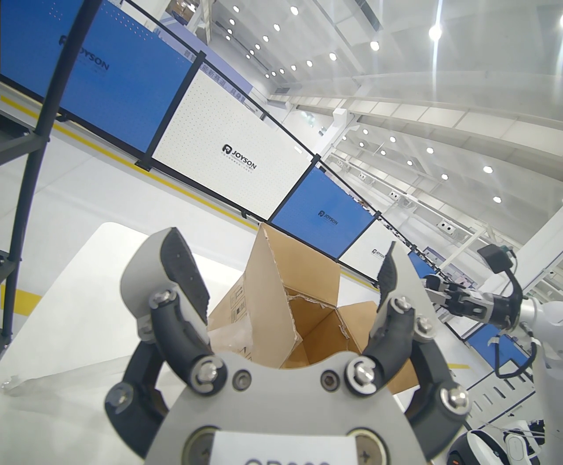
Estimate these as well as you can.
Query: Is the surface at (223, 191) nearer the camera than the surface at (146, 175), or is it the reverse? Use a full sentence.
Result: In the comparison between the surface at (223, 191) and the surface at (146, 175), the closer to the camera is the surface at (146, 175).
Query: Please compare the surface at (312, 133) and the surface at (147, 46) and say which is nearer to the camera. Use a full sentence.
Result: Between the surface at (147, 46) and the surface at (312, 133), the nearer to the camera turns out to be the surface at (147, 46).
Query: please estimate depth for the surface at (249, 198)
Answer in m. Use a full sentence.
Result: The distance from the camera to the surface at (249, 198) is 2.50 m.
